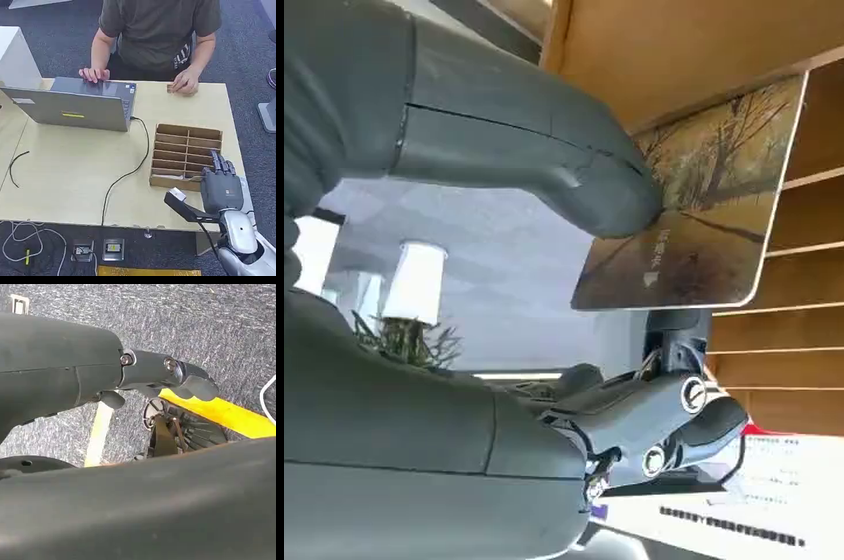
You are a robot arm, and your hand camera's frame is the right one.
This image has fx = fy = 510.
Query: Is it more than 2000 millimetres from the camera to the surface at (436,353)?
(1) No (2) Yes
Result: 2
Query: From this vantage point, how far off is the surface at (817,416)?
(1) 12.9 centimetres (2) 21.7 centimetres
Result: 2
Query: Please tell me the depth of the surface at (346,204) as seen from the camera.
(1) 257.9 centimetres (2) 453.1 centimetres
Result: 1
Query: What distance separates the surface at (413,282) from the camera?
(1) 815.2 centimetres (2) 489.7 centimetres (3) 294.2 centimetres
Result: 3
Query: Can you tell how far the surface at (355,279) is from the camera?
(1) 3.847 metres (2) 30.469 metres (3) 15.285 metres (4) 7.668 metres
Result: 1
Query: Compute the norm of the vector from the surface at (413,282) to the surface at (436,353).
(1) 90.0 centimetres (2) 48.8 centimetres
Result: 2
